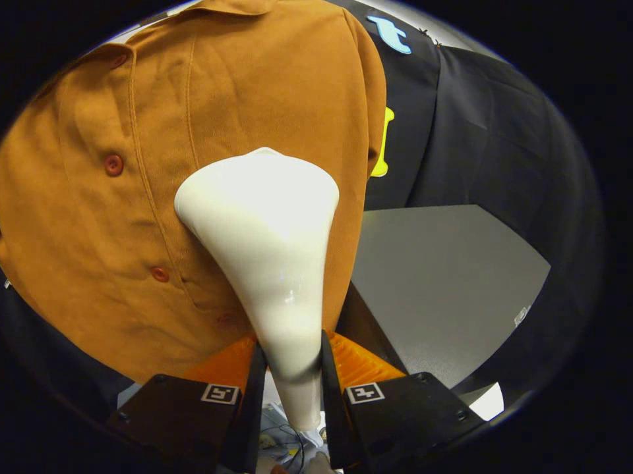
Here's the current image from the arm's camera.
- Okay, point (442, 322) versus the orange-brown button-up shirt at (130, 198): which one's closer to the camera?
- the orange-brown button-up shirt at (130, 198)
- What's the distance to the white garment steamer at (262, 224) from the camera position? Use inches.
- 4.1 in
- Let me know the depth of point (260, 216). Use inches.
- 4.1 in
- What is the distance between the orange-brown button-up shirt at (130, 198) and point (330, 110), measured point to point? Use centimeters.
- 14.3 cm
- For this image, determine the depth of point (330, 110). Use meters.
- 0.121 m
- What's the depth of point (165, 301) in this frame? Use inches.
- 5.5 in
